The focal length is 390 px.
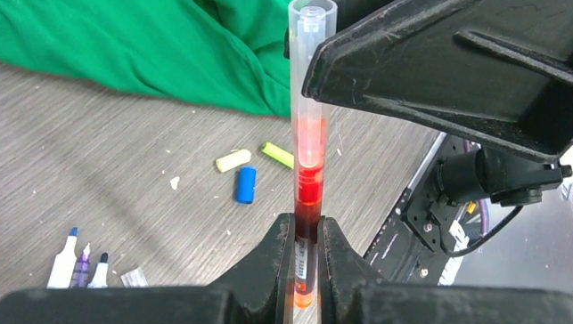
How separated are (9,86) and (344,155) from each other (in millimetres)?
303

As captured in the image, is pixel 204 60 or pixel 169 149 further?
pixel 204 60

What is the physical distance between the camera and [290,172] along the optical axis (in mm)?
388

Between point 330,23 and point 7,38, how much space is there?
260 mm

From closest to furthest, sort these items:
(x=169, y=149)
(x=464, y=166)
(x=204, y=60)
(x=169, y=149) < (x=204, y=60) < (x=464, y=166)

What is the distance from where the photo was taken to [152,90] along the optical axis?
32.3cm

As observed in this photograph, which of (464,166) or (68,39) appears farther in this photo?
(464,166)

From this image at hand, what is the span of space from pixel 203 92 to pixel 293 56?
10.36 inches

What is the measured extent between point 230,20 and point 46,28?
14.3cm

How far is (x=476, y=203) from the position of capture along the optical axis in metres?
0.532

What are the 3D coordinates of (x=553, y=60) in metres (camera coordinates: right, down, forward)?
(0.075, -0.029, 0.104)

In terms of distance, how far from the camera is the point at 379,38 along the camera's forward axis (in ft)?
0.273

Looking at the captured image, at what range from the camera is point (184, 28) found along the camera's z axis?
352 millimetres

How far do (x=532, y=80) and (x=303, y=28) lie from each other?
6.8 centimetres

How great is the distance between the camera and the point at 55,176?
0.284 metres

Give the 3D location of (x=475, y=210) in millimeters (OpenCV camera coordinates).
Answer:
(268, 69, 528)

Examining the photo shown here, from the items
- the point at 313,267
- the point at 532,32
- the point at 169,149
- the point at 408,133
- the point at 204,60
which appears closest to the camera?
the point at 532,32

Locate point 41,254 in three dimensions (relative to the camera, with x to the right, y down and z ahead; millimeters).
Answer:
(-167, 63, 267)

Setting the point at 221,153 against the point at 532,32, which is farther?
the point at 221,153

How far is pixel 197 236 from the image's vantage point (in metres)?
0.324

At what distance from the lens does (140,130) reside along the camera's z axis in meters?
0.323

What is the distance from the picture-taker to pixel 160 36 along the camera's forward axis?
13.19 inches

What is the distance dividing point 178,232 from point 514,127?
0.266 metres
